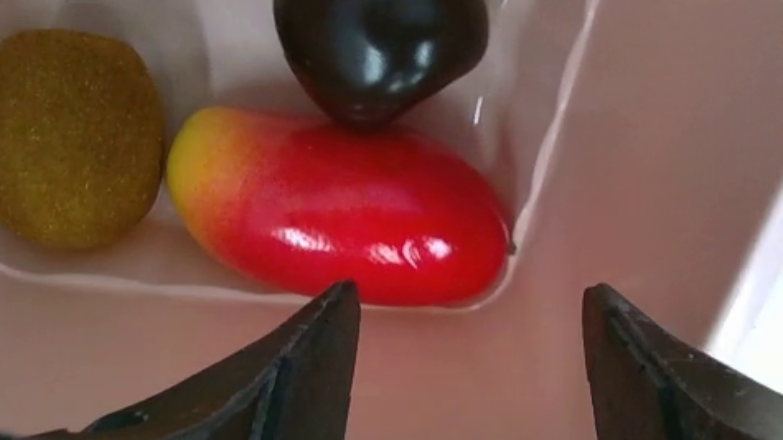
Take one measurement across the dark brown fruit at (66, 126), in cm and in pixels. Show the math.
Actual size ≈ 6.6 cm
Edge pixels: (66, 30), (66, 249)
Size in pixels = 249 - 30 = 219 px
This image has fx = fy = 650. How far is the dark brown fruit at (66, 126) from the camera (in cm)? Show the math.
Depth = focal length · actual size / size in pixels = 650 · 6.6 / 219 = 19.6 cm
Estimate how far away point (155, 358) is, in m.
0.199
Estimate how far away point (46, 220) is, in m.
0.191
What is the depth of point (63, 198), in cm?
18.8
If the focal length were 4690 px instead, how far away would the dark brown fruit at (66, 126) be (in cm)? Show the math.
Depth = focal length · actual size / size in pixels = 4690 · 6.6 / 219 = 141.3 cm
